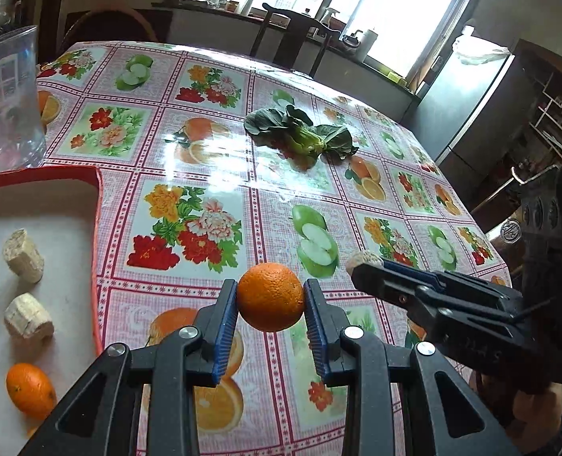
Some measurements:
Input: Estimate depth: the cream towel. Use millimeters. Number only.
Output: Cream towel not found
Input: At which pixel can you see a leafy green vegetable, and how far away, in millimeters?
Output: 302,135, 315 mm
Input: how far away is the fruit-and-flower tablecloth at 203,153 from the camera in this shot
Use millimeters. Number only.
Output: 259
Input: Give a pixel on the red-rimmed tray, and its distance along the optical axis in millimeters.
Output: 97,216, 135 mm
